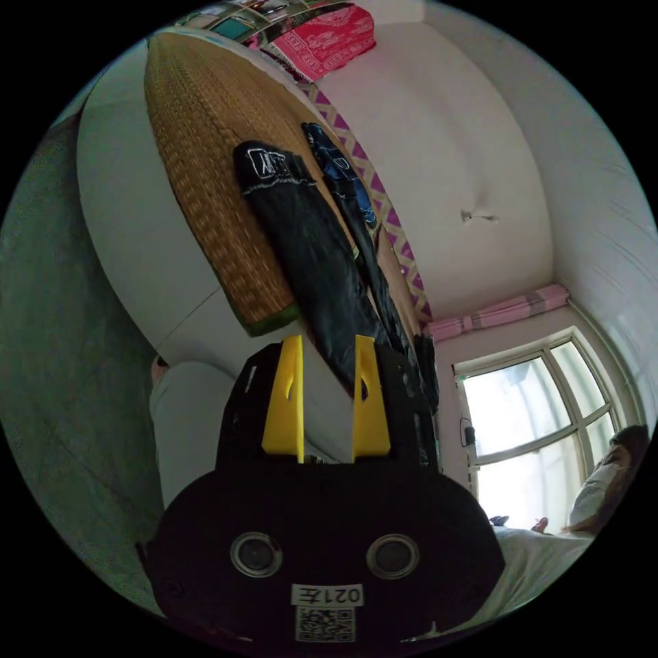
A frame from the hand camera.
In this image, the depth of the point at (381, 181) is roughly 169.4 cm.
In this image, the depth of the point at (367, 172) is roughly 165.4 cm.
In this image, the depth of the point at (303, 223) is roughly 31.1 cm.
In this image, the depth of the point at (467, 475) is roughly 115.3 cm.
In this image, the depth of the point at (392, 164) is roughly 154.0 cm.
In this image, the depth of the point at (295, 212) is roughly 29.3 cm.
